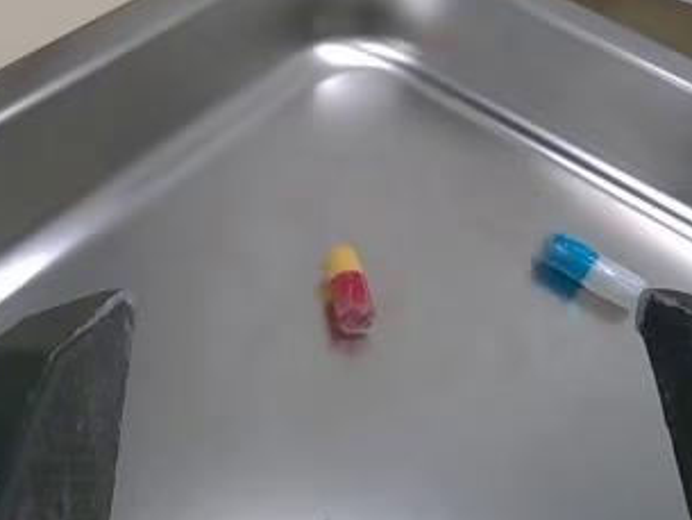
Question: How much distance separates the camera from the red-yellow capsule at (350, 296), in inches?
Answer: about 7 inches

Question: Hey, which is nearer the camera, the blue-white capsule at (584, 273) or point (536, 14)?
Answer: the blue-white capsule at (584, 273)

Question: Distance from camera to point (291, 110): does it exceed 10 inches? Yes or no?
Answer: no

Question: Which is nearer in depth, point (488, 457) or point (459, 189)?
Answer: point (488, 457)

Question: What's the distance to point (225, 319) from the camera position, in inches?
Answer: about 7 inches

Question: Point (377, 380) — depth, in inches?
Answer: about 7 inches

